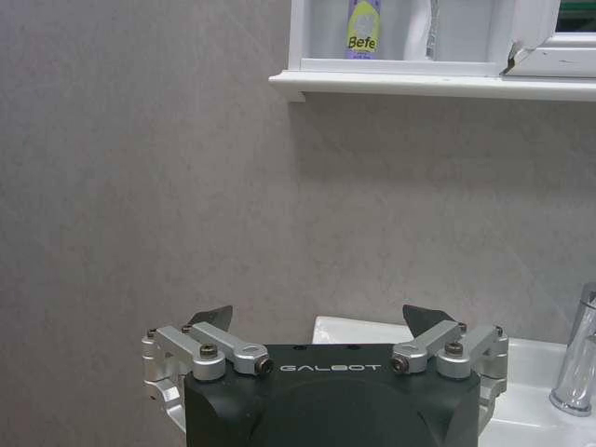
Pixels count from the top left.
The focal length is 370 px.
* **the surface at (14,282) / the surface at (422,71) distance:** 837 millimetres.
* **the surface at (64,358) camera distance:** 751 millimetres.
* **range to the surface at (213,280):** 672 millimetres.
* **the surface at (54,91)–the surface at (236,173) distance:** 363 millimetres.
